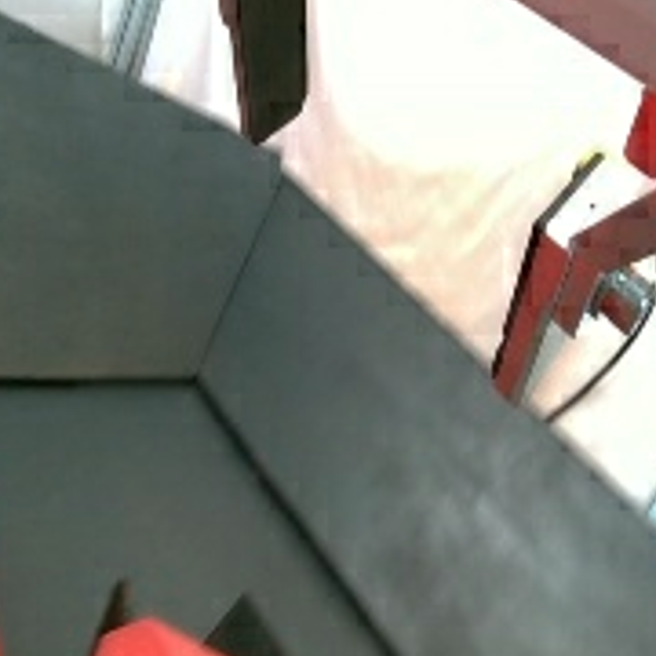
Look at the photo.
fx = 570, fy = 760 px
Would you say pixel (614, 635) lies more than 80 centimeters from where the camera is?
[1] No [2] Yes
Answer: 1
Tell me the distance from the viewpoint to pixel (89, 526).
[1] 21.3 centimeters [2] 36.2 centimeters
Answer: 2
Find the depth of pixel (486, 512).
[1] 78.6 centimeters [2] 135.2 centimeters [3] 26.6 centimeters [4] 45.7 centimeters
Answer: 4
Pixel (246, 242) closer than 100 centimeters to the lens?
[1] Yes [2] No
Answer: 1
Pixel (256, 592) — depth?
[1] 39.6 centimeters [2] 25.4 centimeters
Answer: 1
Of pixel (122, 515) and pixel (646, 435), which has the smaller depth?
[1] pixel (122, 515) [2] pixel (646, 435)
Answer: 1
